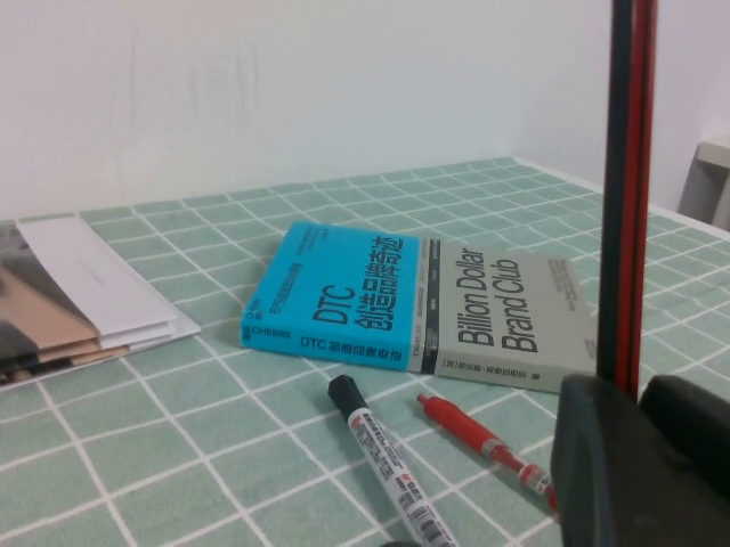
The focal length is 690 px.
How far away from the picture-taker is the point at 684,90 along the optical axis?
1.02 m

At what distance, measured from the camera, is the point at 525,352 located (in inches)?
16.48

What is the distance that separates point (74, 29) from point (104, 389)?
0.32 metres

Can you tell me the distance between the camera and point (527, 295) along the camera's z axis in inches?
19.24

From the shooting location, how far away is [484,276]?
511mm

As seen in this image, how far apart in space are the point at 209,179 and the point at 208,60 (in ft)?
0.36

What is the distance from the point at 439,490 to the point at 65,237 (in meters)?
0.35

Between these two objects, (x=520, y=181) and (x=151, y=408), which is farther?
(x=520, y=181)

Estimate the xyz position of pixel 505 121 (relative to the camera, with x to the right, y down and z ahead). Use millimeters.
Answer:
(183, -198, 856)

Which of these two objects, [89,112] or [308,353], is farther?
[89,112]

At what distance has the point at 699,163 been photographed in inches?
44.36

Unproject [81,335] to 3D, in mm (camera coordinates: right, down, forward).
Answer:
(-157, 31, 395)

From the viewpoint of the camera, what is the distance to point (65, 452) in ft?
1.07

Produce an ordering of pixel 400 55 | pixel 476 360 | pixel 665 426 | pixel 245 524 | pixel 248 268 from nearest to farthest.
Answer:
pixel 665 426 < pixel 245 524 < pixel 476 360 < pixel 248 268 < pixel 400 55

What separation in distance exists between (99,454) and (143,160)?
353mm

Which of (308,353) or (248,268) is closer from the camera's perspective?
(308,353)

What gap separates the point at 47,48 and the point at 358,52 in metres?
0.29

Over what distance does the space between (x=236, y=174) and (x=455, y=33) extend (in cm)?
28.9

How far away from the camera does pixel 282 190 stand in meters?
0.70

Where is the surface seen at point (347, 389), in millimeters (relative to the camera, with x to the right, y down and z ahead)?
(-6, 59, 378)

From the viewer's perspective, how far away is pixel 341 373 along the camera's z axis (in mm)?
413

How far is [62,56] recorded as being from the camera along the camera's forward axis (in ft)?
1.79

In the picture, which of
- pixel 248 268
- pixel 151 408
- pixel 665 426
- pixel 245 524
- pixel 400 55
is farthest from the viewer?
pixel 400 55
